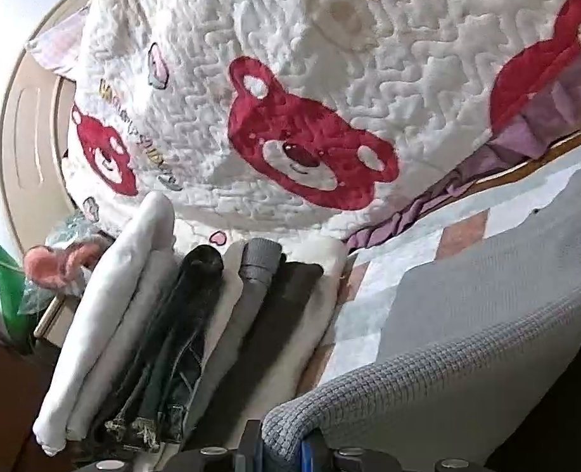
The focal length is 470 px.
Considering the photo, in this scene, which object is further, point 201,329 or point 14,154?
point 14,154

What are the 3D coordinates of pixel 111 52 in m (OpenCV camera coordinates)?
(-0.277, -0.304, 0.675)

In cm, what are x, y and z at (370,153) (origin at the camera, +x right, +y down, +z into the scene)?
(9.5, -10.1, 55.3)

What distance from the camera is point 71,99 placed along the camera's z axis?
1.42m

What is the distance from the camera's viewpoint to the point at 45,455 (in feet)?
2.34

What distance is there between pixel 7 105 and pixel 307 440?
5.320 feet

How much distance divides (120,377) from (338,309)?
294 millimetres

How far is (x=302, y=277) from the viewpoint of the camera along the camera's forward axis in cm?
59.6

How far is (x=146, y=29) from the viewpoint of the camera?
1.969 feet

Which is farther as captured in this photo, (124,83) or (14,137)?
(14,137)

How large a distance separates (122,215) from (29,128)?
25.64 inches

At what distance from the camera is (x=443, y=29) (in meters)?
0.39

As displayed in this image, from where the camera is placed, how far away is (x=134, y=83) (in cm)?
70.5

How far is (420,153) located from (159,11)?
37.3 centimetres

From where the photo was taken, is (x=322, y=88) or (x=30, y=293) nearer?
(x=322, y=88)

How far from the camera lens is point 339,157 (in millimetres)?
586

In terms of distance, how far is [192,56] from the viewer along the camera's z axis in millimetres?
567
